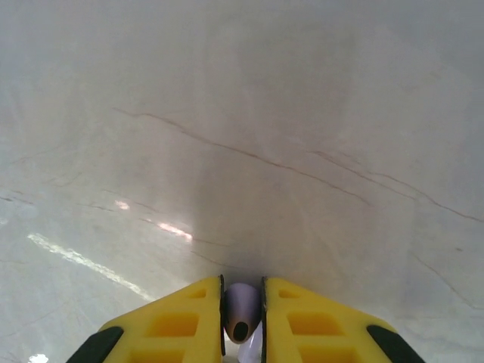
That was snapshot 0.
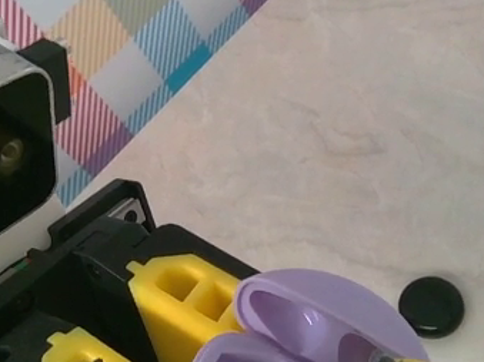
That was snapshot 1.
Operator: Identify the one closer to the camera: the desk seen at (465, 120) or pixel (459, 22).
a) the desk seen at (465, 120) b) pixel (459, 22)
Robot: a
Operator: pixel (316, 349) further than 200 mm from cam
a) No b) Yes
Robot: a
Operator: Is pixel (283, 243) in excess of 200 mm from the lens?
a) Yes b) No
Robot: a
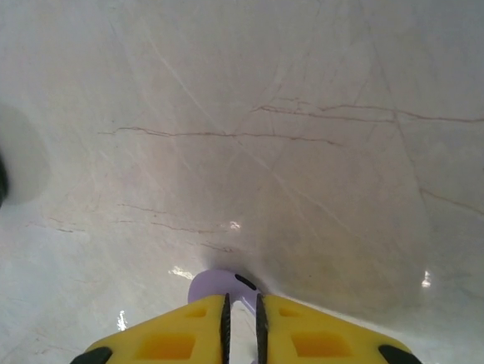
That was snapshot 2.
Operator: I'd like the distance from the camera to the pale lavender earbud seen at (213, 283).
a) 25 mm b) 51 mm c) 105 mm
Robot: c
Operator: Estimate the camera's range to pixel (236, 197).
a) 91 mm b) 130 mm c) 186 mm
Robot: a
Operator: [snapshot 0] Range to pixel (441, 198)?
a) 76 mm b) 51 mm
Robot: a
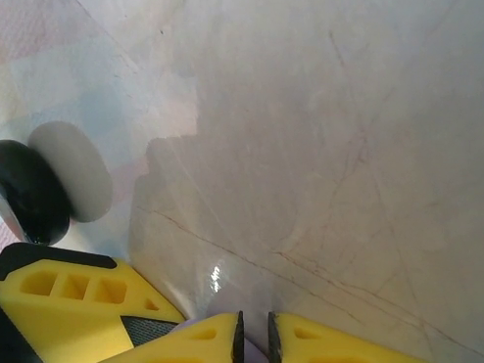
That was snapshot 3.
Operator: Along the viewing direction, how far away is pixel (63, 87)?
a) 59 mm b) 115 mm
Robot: b
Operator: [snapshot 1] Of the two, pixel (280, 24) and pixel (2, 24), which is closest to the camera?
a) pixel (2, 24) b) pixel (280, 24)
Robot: a
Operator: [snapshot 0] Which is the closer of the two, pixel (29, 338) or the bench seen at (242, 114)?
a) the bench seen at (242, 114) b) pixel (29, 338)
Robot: a
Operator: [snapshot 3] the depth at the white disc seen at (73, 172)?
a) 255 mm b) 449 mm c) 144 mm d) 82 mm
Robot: c
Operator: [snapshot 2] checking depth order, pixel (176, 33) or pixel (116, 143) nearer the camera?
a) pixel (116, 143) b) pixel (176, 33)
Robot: b
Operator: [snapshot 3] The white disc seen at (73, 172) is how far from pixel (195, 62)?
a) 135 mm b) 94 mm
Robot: b
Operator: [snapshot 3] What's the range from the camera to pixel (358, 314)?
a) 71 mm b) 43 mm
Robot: a
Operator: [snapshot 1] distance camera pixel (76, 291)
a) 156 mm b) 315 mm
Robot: a
